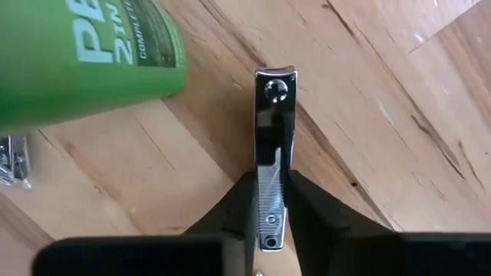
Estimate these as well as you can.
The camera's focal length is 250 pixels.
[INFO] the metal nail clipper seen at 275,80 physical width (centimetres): 1.3
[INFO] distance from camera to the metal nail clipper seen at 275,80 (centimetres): 8.0
